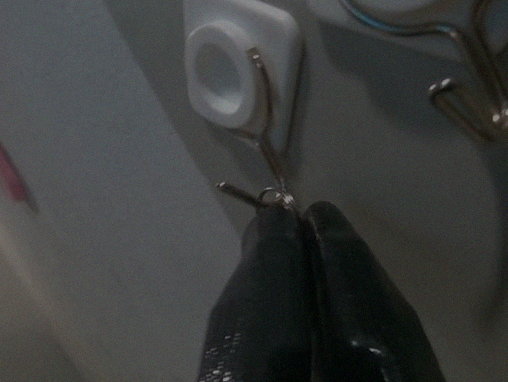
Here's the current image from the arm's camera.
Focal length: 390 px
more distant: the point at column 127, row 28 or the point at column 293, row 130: the point at column 127, row 28
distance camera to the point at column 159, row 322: 12.8 in
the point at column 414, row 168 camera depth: 3.4 in
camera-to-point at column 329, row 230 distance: 3.3 in
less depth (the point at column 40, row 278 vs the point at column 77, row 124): the point at column 77, row 124
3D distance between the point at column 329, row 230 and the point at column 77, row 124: 8.4 in
